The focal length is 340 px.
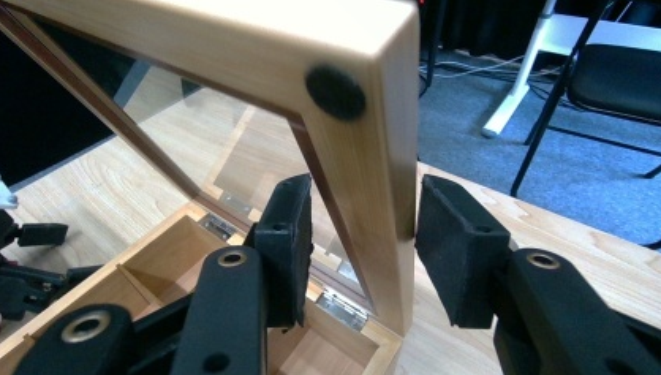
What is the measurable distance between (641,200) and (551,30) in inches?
29.97

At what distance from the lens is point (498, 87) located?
1.708 m

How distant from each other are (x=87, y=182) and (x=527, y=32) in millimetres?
1941

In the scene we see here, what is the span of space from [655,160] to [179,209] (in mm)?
1691

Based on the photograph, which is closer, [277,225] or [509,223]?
[277,225]

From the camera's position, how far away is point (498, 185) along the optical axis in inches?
49.40

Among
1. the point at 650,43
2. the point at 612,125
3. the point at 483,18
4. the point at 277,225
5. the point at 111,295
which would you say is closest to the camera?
the point at 277,225

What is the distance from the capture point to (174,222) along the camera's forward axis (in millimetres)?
312

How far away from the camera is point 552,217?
391 millimetres

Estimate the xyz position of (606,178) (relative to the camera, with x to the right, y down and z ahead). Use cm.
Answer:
(101.4, -3.5, 125.0)

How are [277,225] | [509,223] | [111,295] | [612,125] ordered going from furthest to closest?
[612,125] → [509,223] → [111,295] → [277,225]

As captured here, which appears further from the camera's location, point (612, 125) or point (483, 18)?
point (483, 18)

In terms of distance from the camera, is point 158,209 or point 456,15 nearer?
point 158,209

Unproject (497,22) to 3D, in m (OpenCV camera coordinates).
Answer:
(0.846, -0.835, 1.731)

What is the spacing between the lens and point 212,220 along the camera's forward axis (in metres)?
0.311

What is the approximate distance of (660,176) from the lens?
1239 millimetres

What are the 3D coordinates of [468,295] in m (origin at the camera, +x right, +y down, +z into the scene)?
(0.031, 0.024, 0.076)

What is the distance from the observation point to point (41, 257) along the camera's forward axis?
1.253 ft

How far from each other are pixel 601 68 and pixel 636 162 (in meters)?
0.590

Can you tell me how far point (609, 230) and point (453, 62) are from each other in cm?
113.3

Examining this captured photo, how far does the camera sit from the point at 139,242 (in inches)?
11.71

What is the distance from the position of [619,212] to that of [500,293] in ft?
4.668

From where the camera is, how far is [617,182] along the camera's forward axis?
123.2 cm
